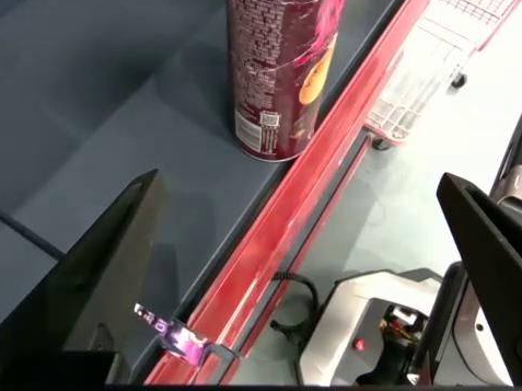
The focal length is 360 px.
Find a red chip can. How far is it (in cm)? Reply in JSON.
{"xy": [282, 27], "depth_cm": 17.5}
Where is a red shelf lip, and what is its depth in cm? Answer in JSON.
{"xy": [222, 313], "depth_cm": 25.8}
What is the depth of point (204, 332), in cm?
24.7
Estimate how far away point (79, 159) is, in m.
0.273
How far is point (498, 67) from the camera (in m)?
1.582
